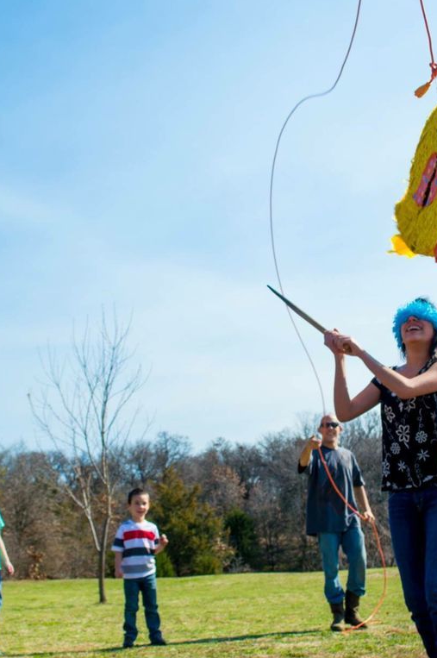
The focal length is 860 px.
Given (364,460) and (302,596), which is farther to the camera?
(364,460)

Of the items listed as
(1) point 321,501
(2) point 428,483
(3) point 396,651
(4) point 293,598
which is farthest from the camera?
(4) point 293,598

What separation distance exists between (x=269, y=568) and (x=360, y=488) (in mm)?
36883

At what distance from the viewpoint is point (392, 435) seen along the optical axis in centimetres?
397

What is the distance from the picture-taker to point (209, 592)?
49.1 feet

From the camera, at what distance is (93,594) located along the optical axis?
1677 cm

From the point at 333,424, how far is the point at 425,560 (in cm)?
360

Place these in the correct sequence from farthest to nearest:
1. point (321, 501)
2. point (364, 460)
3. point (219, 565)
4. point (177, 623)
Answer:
point (364, 460), point (219, 565), point (177, 623), point (321, 501)

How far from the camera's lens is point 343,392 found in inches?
161

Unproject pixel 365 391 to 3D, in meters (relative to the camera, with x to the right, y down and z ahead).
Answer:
(0.71, 0.30, 4.13)

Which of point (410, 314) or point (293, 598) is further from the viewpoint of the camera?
point (293, 598)

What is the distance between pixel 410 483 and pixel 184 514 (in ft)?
89.9

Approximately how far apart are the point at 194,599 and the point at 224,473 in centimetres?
3825

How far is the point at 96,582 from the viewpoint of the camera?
2156 centimetres

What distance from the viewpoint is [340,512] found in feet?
23.1

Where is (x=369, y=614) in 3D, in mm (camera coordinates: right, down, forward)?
(1514, 2866, 8549)

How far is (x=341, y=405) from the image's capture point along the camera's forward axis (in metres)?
4.10

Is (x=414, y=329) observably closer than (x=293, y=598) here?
Yes

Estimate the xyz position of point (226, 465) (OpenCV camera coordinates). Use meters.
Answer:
(0.50, 8.47, 53.45)

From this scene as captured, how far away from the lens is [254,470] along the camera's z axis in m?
52.4

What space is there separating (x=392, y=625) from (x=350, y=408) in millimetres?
3653

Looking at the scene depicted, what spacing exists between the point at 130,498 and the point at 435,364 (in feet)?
14.4

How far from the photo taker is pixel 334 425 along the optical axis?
738 centimetres
